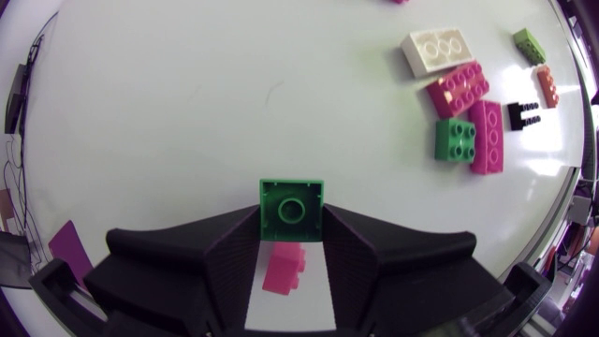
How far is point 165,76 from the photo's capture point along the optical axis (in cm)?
15.6

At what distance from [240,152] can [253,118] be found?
26 millimetres

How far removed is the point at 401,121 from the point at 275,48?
11.1 centimetres

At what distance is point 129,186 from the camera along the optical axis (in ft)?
0.531

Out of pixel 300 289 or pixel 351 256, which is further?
pixel 300 289

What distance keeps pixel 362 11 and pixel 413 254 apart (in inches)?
7.09

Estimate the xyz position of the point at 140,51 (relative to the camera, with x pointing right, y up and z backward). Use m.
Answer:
(-0.150, 0.101, -0.158)

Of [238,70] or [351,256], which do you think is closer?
[351,256]

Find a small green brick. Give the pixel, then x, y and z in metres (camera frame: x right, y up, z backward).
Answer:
[293, 208], at (0.002, -0.028, -0.103)

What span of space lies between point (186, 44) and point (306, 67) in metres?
0.108

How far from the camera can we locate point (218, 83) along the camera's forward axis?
0.153m

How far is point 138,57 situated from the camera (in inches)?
6.23

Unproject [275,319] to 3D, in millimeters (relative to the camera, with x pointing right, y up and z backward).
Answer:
(-13, -158, -155)

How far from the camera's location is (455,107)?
0.121 m

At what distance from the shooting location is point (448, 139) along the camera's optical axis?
12.5cm

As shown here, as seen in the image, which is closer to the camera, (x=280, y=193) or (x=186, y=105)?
(x=280, y=193)

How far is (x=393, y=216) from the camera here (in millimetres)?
147

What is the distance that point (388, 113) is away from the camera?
145mm
